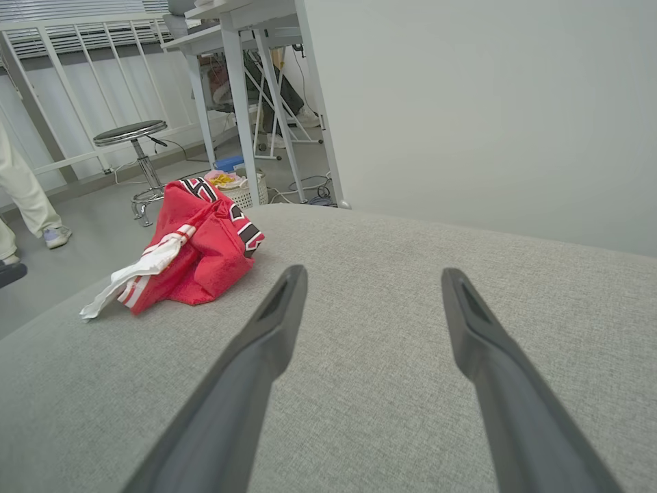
Find the distance between the spot at (117, 115) and the camera. Roughly is fine.
9 ft or so.
How far off is the spot at (31, 98) from whoever took this picture? Roughly is fine.
Somewhere near 8 ft.
Estimate how far from the lens the spot at (120, 82) is. Roughly is fine.
9 ft from the camera.
The spot at (37, 287) is how far from the camera? Roughly is fine.
Estimated at 5 ft.
Compute the norm of the vector from the spot at (164, 233) to the spot at (117, 115). Roughly is fine.
I'd say 10 ft.
what depth is the spot at (106, 264) at
Roughly is fine.
5 ft, roughly.
Determine whether the spot at (164, 233) or the spot at (385, 192) is closer to the camera.
The closer one is the spot at (164, 233).
